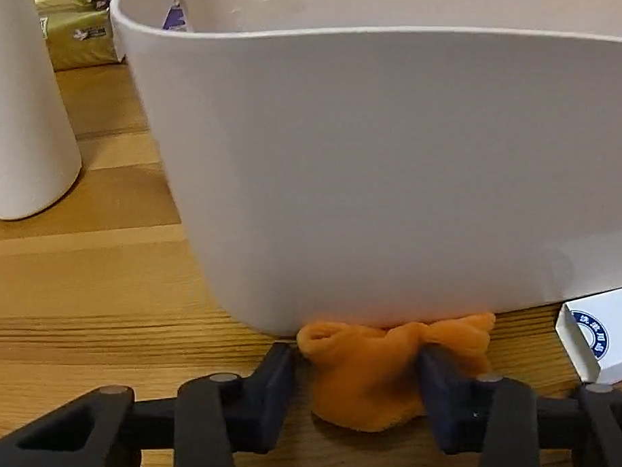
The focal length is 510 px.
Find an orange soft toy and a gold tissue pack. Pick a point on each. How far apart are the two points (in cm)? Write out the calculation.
Orange soft toy: at (367, 382), depth ≈ 14.8 cm
Gold tissue pack: at (75, 21), depth ≈ 30.0 cm
Offset across the image ≈ 28.5 cm
Depth offset = 30.0 − 14.8 = 15.2 cm
Total distance = √(offset across the image² + depth offset²) = √(28.5² + 15.2²) = 32.3 cm
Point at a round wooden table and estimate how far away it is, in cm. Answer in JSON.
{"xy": [16, 334], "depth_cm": 16.9}
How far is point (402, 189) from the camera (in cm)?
11.5
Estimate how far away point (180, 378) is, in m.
0.163
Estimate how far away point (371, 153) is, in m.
0.105
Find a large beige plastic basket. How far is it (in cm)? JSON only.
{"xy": [479, 170], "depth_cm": 11.3}
